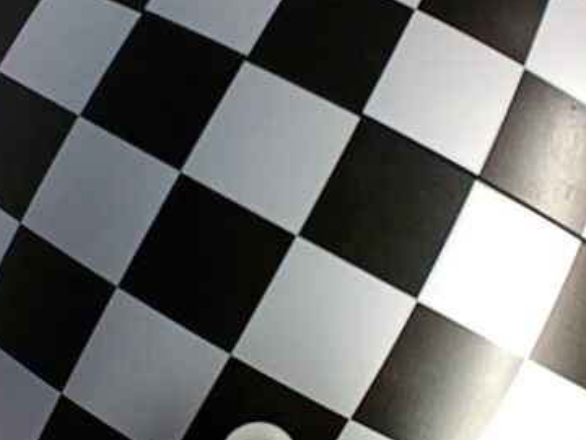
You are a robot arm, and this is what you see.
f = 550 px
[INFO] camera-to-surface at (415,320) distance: 12.3 centimetres
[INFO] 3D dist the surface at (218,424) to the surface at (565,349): 8.5 centimetres
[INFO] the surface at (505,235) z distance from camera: 12.4 centimetres
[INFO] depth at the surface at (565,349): 12.1 centimetres
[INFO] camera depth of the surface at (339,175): 12.7 centimetres
